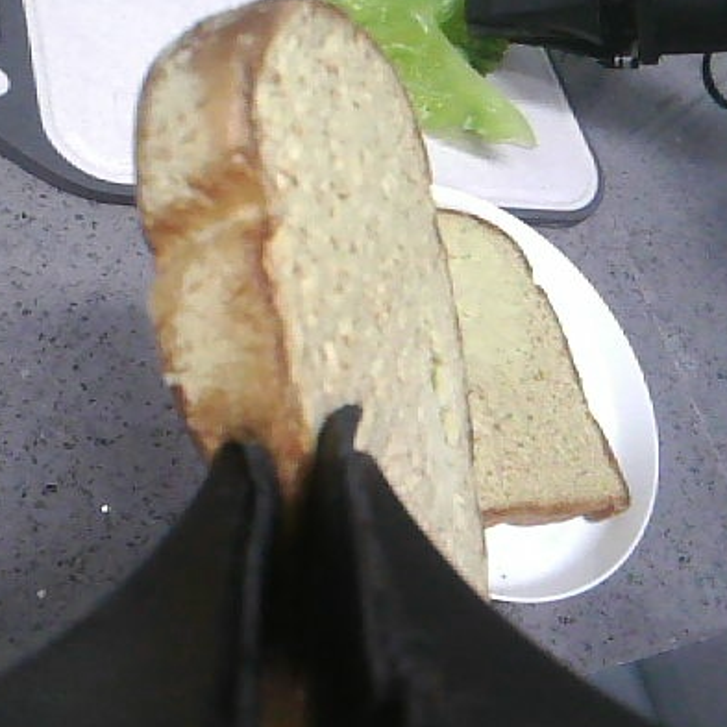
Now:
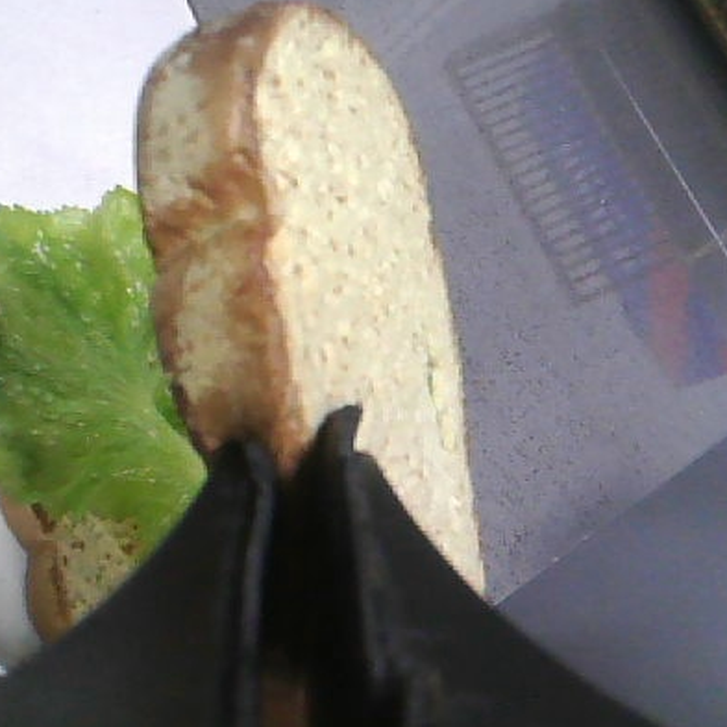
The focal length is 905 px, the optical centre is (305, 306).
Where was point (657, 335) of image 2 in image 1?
out of view
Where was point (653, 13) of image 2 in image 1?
out of view
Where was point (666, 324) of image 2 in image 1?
out of view
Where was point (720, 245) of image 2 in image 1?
out of view
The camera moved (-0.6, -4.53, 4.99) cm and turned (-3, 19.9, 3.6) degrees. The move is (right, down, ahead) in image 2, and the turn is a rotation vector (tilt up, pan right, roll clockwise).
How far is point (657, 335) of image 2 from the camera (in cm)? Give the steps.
Match in image 1: out of view, so can't triangulate
Depth by eye ~ 73.4 cm
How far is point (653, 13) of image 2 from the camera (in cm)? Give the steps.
Match in image 1: out of view, so can't triangulate
Depth by eye ~ 130.0 cm
